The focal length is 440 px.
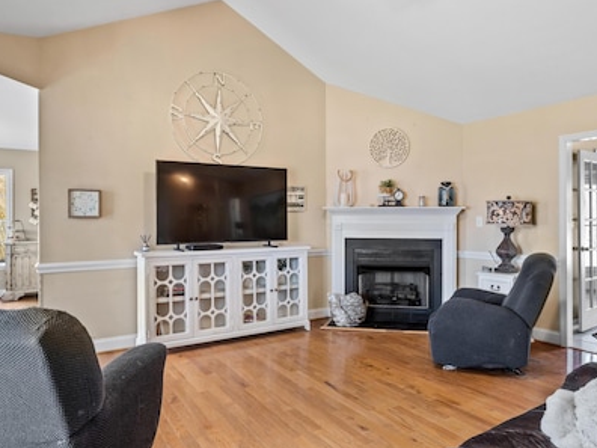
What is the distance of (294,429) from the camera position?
256 cm

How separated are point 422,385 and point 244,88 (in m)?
3.47

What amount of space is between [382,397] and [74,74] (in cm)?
373

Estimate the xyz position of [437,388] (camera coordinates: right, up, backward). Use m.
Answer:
(1.00, -1.17, -3.05)

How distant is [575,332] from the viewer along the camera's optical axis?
435 centimetres

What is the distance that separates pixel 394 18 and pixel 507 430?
325 centimetres

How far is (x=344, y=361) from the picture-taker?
370 cm

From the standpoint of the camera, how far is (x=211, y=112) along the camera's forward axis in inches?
182

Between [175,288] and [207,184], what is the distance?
3.43ft

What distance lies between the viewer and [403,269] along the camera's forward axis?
197 inches

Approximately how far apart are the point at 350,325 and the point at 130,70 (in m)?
3.41

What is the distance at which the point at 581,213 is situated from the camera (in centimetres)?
418

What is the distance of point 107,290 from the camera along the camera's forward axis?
416 centimetres

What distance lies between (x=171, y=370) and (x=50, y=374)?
2420mm

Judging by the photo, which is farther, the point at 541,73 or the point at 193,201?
the point at 193,201

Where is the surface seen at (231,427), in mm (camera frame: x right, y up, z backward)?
(-387, -1201, -2616)

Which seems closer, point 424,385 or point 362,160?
point 424,385

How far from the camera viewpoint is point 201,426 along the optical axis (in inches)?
105

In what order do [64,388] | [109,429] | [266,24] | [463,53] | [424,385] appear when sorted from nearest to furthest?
[64,388]
[109,429]
[424,385]
[463,53]
[266,24]

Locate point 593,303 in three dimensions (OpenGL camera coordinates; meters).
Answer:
(3.19, -0.86, -4.49)

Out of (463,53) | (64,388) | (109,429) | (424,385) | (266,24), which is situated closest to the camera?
(64,388)

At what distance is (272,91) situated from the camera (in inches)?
195

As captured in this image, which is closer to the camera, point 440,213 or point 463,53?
point 463,53
